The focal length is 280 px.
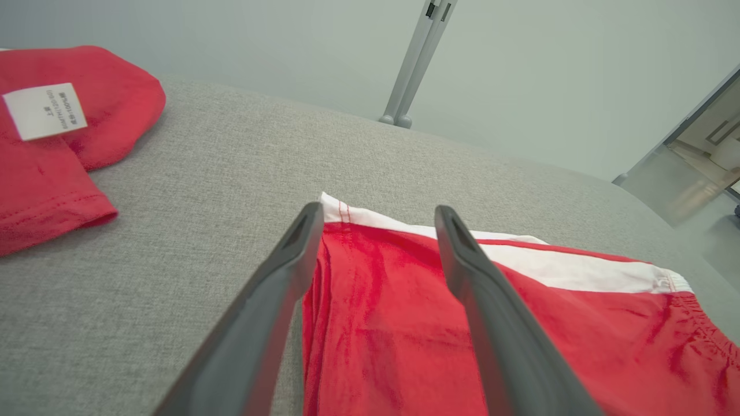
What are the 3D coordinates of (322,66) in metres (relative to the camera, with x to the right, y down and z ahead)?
(-0.096, -0.272, 0.575)

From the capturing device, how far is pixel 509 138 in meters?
0.798

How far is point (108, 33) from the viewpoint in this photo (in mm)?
473

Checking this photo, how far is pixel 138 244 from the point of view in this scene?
0.478ft

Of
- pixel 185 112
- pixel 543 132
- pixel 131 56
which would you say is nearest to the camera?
pixel 185 112

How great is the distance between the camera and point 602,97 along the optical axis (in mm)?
748

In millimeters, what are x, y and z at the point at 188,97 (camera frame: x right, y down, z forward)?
(-171, -96, 261)

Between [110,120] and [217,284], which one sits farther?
[110,120]

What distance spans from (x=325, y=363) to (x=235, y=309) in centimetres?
5.9

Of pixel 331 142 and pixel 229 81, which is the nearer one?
pixel 331 142

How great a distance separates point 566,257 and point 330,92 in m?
0.542

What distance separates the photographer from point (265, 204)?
0.627ft

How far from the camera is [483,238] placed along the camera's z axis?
0.217 metres

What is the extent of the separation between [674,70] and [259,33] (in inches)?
41.64

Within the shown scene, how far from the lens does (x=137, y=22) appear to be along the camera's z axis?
0.471m

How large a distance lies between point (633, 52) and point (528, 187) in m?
0.659

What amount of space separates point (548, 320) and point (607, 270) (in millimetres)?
96

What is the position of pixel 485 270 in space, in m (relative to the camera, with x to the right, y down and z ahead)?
(0.031, 0.019, 0.074)

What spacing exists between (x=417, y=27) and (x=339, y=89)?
199 millimetres

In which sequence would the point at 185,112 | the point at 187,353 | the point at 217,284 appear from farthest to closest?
the point at 185,112 > the point at 217,284 > the point at 187,353

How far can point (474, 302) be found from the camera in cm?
7.1

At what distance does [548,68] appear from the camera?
0.666 metres

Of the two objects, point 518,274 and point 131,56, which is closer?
point 518,274
